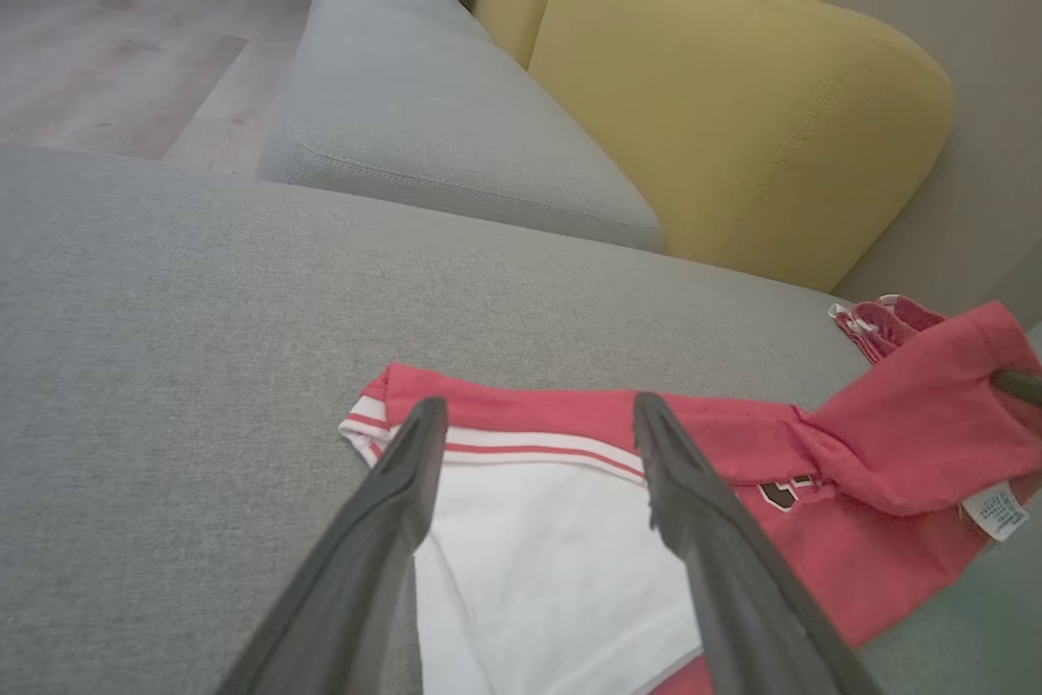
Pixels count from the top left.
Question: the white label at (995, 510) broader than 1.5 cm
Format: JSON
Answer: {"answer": true}

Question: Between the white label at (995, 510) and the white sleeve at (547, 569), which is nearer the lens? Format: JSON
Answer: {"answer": "white sleeve"}

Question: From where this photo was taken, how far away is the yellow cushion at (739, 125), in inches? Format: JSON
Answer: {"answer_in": 26.5}

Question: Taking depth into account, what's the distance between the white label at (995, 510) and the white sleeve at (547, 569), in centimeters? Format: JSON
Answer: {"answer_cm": 26.7}

